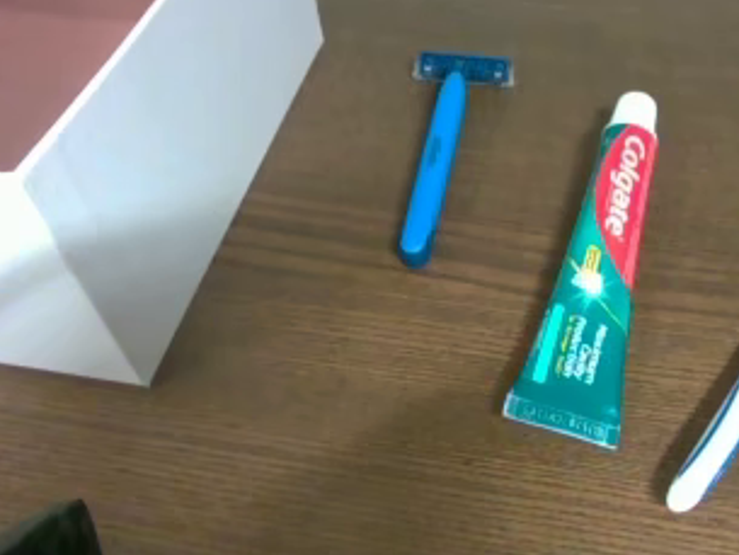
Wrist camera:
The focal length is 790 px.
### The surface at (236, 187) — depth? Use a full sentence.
Seen from the camera, the surface at (236, 187) lies at a depth of 0.303 m.

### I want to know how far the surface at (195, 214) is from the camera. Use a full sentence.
From where the picture was taken, the surface at (195, 214) is about 0.275 m away.

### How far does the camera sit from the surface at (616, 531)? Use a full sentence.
The surface at (616, 531) is at a depth of 0.211 m.

